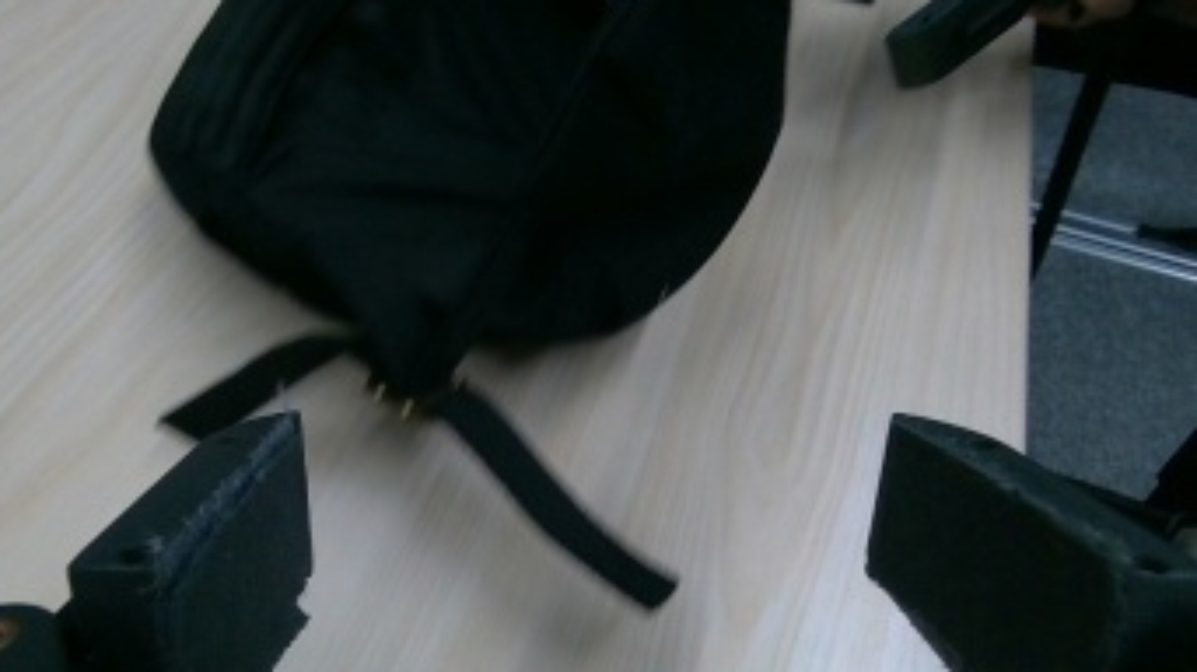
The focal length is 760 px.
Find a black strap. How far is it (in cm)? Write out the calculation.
Pixel: (243, 390)
Endpoints: (184, 429), (335, 334)
Size in the image = √((335 - 184)² + (429 - 334)²) = 178 px
True size ≈ 5.3 cm
Depth = focal length × true size / size in the image = 760 × 5.3 / 178 = 22.6 cm
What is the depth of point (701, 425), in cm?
22.9
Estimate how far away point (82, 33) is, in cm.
33.7
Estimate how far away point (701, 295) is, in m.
0.26
